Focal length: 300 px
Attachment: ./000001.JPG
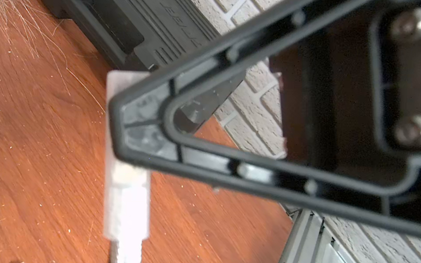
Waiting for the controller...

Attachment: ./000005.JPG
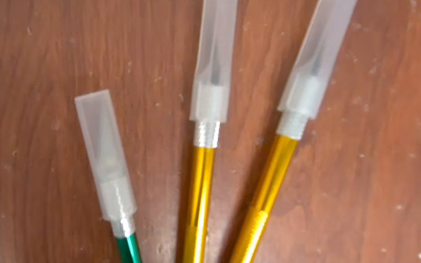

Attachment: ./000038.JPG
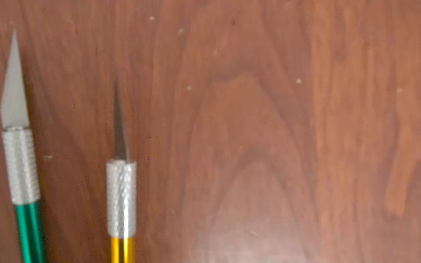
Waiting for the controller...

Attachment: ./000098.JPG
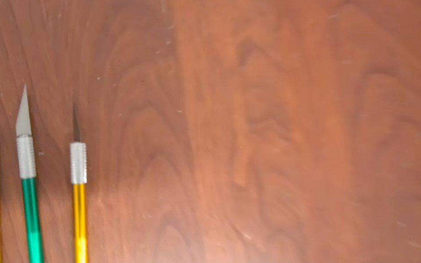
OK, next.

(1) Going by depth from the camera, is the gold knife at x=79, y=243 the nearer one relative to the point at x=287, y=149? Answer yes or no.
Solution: yes
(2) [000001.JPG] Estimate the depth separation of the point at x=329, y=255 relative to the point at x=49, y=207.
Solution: Depth difference is 0.369 metres.
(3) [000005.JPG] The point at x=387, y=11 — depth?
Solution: The point at x=387, y=11 sits about 0.138 metres away.
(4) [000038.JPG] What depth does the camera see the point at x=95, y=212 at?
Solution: Roughly 0.088 metres from the viewpoint.
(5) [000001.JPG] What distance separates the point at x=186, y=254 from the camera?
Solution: It's about 0.361 metres away.
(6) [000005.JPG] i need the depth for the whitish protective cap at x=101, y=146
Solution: 0.097 metres.
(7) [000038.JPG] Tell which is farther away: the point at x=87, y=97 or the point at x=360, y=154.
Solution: The point at x=360, y=154 is deeper.
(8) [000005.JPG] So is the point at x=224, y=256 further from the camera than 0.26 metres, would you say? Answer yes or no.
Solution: no
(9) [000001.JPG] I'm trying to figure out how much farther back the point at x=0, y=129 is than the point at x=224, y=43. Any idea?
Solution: Around 0.180 metres, I think.
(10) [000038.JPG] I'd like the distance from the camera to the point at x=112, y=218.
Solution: Its depth is about 0.083 metres.
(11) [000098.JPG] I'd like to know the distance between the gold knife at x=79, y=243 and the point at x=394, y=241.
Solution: I'd say 0.186 metres.
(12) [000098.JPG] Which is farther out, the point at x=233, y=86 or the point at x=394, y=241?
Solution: The point at x=394, y=241 lies farther out.
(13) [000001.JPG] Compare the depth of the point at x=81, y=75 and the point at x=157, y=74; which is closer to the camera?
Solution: The point at x=157, y=74, it seems.
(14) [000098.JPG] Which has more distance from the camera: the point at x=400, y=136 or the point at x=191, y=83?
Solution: The point at x=400, y=136 lies farther out.
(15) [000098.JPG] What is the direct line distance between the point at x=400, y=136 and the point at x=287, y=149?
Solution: Around 0.069 metres.
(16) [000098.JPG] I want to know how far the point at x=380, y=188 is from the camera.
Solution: 0.211 metres from the camera.
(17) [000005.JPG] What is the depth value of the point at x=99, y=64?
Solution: 0.099 metres or so.
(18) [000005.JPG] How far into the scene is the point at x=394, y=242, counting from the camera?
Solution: Maybe 0.153 metres.
